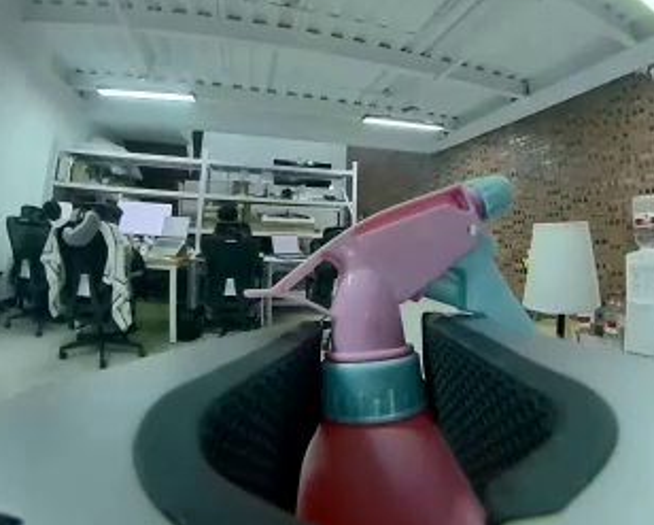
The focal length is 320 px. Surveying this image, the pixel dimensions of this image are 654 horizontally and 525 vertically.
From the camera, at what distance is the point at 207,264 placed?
2.819 meters

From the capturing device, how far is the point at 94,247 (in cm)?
210.1

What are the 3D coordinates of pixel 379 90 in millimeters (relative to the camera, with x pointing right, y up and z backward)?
(613, 2082, -3492)

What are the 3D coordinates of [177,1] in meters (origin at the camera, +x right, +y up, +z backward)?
(-1.310, 1.984, -1.939)

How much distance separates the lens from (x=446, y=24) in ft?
6.782

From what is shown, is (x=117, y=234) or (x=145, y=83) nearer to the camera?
(x=117, y=234)

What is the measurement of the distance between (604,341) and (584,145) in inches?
72.45

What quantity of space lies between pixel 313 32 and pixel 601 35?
9.000 ft

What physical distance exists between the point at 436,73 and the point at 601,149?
181.2cm

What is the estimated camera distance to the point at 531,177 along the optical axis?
121.29 inches

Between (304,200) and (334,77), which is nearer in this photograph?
(334,77)

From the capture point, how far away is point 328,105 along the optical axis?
389.0 centimetres

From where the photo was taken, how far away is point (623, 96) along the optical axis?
1871mm

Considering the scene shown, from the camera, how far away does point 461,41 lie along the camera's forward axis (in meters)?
2.285

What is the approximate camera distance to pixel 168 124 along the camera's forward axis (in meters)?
3.767

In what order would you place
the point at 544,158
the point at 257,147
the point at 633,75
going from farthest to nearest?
the point at 257,147
the point at 544,158
the point at 633,75

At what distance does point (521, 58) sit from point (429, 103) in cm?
149.9

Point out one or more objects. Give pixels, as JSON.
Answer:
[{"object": "red spray bottle", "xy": [387, 519]}]
